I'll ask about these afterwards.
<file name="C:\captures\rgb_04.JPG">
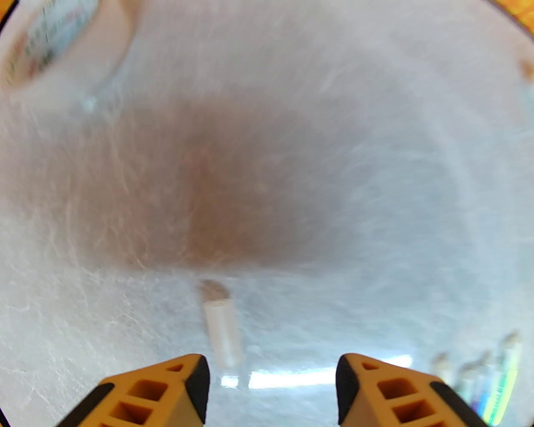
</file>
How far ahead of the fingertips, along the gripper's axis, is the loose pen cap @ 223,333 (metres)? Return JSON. {"value_m": 0.042}
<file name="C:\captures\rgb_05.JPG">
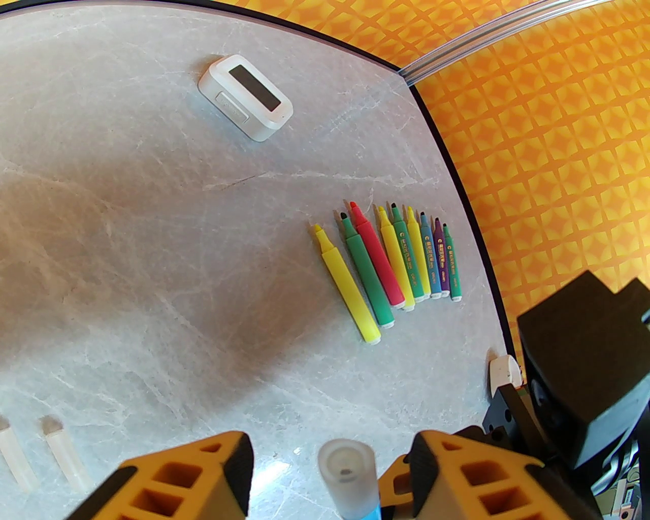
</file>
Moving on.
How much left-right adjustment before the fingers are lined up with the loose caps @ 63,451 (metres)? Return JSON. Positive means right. {"right_m": -0.143}
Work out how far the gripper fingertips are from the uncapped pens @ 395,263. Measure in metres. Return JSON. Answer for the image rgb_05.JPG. {"value_m": 0.296}
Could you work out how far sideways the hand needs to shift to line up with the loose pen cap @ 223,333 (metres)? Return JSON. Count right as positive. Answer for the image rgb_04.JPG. {"right_m": -0.017}
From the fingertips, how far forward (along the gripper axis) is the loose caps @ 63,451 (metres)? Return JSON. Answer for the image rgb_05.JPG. {"value_m": 0.011}
